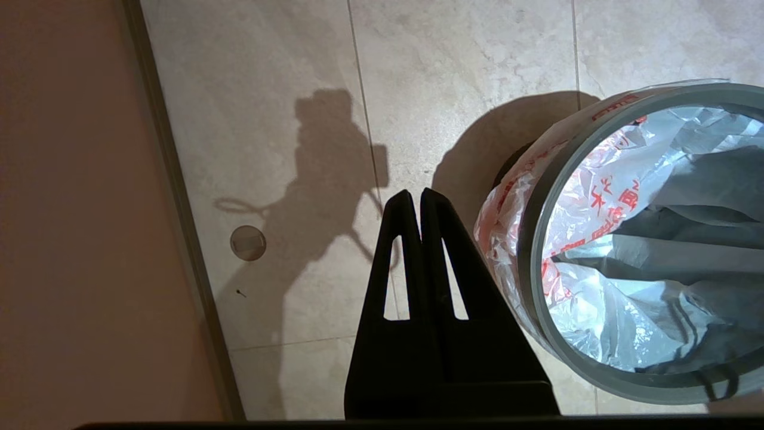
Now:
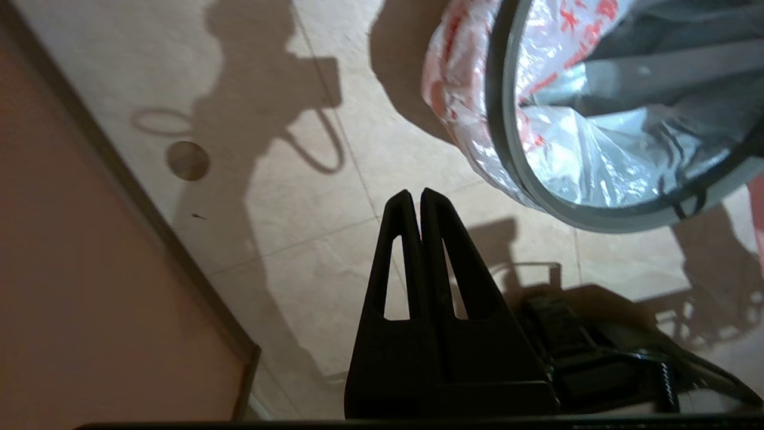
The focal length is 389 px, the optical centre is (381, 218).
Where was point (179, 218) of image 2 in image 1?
[224, 291]
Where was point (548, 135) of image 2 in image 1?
[575, 289]
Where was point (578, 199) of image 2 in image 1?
[599, 356]
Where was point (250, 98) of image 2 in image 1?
[316, 203]
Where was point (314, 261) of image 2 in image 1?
[332, 360]
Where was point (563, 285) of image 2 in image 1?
out of view
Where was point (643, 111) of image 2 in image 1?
[662, 284]
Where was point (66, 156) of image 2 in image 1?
[156, 220]
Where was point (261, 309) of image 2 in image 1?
[269, 397]
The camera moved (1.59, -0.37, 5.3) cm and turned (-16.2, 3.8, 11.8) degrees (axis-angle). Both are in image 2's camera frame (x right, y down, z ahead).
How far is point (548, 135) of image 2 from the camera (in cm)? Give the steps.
Same point in image 1: (575, 289)
Lens distortion: small
Without the rotation = (575, 289) rotated by (16.2, -3.8, -11.8) degrees = (543, 141)
Disparity in y = 141 - 135 = 6 px, too small to triangulate
Depth by eye ≈ 32.4 cm
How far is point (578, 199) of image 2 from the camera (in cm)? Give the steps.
Same point in image 1: (599, 356)
Lens distortion: small
Without the rotation = (599, 356) rotated by (16.2, -3.8, -11.8) degrees = (569, 198)
Disparity in x = 569 - 578 = -9 px, too small to triangulate
Depth by eye ≈ 34.7 cm
